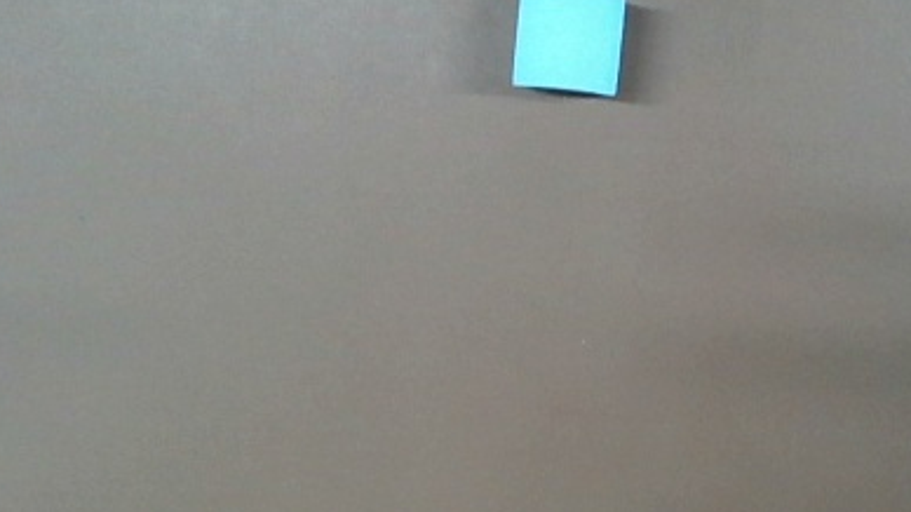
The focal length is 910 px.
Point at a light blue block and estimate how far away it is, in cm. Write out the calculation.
Pixel: (571, 31)
Opposite edges: (518, 35), (621, 44)
Apparent size = sqrt((621 - 518)^2 + (44 - 35)^2) = 103 px
True size ≈ 6.1 cm
Depth = focal length * true size / apparent size = 910 * 6.1 / 103 = 53.9 cm
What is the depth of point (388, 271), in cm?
62.1
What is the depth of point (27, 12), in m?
0.595
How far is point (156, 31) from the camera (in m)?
0.595
